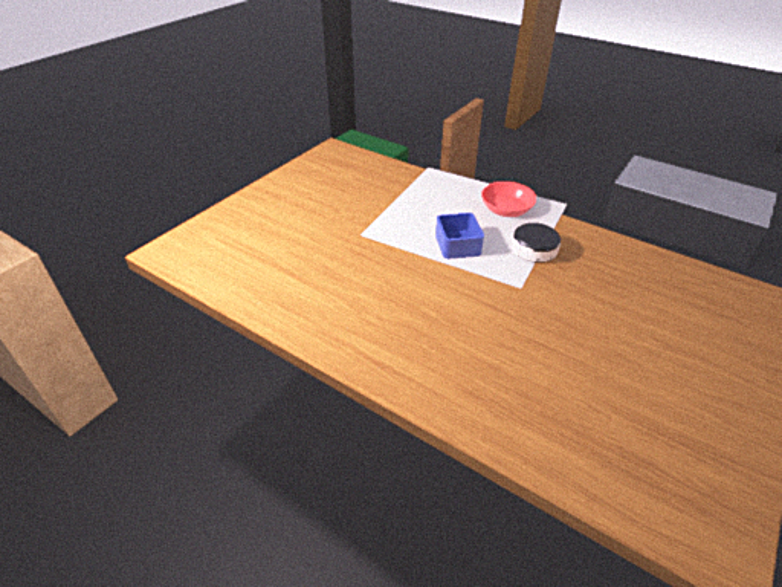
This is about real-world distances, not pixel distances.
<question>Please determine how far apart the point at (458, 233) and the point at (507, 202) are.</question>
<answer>15.9cm</answer>
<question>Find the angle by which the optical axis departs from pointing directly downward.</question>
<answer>48°</answer>
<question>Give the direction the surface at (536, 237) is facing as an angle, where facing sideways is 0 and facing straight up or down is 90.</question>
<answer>89°</answer>
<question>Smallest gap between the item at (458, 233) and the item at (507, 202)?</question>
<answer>6.8cm</answer>
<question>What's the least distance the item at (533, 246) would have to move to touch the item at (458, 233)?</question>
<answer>5.8cm</answer>
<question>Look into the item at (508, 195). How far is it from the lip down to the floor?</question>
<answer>2.3cm</answer>
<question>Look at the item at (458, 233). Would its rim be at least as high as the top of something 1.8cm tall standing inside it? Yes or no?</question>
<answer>yes</answer>
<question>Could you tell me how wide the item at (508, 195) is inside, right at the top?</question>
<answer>10.5cm</answer>
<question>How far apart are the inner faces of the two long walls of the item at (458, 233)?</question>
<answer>6.4cm</answer>
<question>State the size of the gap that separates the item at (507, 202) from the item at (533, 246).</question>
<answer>5.1cm</answer>
